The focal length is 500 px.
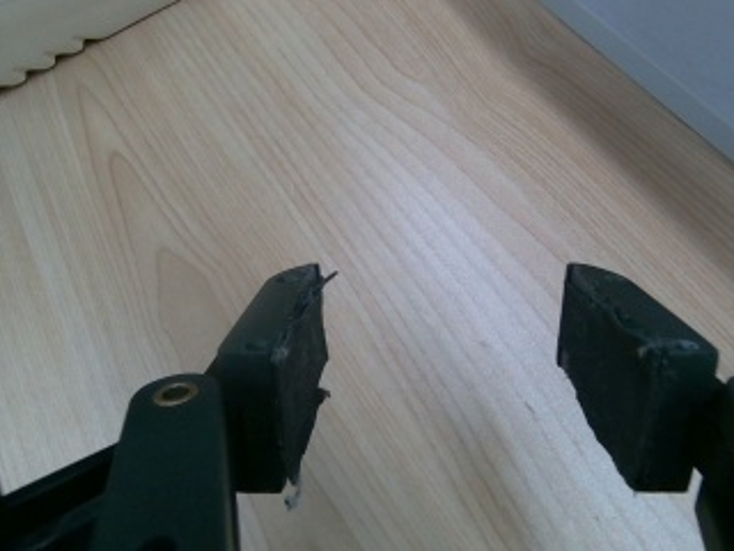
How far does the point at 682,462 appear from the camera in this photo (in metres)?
0.07

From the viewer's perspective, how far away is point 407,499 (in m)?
0.15

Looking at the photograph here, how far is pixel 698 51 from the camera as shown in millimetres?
194

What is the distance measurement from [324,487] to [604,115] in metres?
0.18

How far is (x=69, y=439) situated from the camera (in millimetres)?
181

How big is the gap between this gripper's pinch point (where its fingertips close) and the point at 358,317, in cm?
7.3

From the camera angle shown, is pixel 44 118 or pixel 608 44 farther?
pixel 44 118

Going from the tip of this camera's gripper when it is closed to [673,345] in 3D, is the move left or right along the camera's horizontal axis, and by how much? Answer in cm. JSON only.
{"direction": "right", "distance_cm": 2.6}

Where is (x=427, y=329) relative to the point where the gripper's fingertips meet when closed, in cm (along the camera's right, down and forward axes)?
(0.5, 1.3, 6.4)

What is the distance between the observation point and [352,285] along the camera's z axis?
0.612 ft

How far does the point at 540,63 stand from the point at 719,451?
0.634ft

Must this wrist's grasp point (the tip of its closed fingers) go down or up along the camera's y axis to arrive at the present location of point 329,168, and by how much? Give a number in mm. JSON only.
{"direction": "up", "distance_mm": 51}

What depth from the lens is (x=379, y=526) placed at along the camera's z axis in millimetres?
153

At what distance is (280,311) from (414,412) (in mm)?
96

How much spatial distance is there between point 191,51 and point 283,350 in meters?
0.23

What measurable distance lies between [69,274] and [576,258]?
0.20 metres

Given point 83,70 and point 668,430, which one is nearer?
point 668,430

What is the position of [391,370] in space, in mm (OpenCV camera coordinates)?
(9, 33, 172)

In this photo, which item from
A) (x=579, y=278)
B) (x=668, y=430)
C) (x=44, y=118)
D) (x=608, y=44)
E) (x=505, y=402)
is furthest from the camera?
(x=44, y=118)

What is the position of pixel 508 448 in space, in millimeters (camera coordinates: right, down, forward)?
(45, 55, 156)

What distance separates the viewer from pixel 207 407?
0.220 feet

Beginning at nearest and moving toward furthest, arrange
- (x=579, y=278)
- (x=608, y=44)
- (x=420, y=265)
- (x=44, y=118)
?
(x=579, y=278) → (x=420, y=265) → (x=608, y=44) → (x=44, y=118)

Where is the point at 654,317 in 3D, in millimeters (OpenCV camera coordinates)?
(45, 7, 75)

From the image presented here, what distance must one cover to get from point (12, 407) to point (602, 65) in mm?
270

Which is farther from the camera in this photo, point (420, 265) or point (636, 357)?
point (420, 265)

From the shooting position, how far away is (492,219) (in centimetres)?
18.8

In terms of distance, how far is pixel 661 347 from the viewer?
0.221 feet
